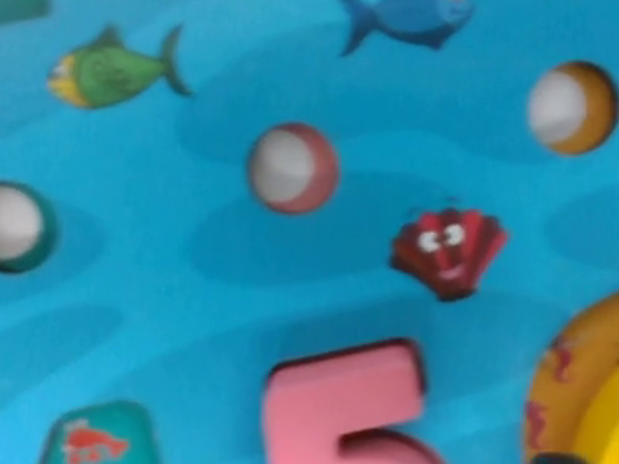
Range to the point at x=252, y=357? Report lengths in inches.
approximately 5.3 inches
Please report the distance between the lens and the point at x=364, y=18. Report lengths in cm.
approximately 12.7 centimetres
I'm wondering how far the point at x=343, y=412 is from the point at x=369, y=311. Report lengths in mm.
approximately 14 millimetres
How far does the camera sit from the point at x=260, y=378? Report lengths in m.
approximately 0.135 metres
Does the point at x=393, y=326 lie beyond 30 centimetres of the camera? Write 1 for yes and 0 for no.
0
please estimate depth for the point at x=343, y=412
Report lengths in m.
approximately 0.128 metres
